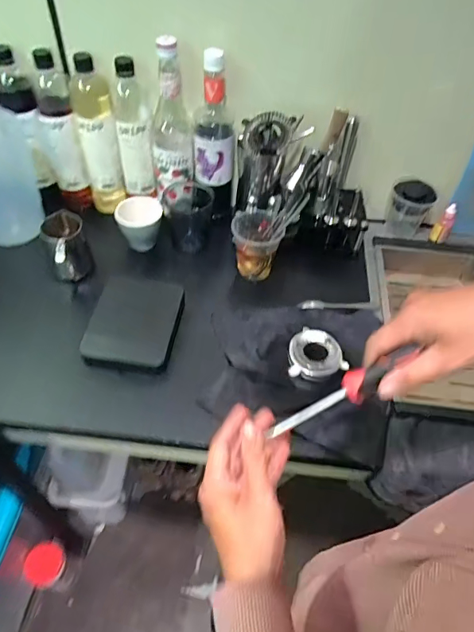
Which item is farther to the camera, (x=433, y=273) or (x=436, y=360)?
(x=433, y=273)

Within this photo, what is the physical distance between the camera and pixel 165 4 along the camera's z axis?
54.9 cm

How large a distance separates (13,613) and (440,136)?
1570mm

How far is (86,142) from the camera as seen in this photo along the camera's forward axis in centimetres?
76.2

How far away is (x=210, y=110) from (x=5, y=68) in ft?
1.076

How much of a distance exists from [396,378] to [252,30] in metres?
0.460

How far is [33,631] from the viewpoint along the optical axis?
1172 millimetres

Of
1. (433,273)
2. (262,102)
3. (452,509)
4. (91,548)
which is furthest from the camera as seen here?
(91,548)

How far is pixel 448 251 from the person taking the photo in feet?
2.835

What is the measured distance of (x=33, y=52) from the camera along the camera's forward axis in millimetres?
678

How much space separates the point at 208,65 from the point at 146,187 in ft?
0.824

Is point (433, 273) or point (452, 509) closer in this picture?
point (452, 509)

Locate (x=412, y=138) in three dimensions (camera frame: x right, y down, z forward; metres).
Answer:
(0.370, -0.373, 0.941)

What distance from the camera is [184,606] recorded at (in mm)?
1278

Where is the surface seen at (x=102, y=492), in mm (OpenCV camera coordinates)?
(-370, 483, 1224)

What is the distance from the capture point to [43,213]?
32.52 inches

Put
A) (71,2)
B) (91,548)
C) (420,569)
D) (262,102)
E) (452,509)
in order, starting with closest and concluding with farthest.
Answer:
1. (420,569)
2. (452,509)
3. (71,2)
4. (262,102)
5. (91,548)

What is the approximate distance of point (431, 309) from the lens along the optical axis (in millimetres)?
387

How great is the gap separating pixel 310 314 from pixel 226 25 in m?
0.426

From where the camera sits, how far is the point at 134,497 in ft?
4.789

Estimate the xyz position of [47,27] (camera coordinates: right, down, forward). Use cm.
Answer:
(-28.3, -43.0, 66.5)

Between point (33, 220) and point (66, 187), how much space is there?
8.6 cm

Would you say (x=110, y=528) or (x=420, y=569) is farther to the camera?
(x=110, y=528)
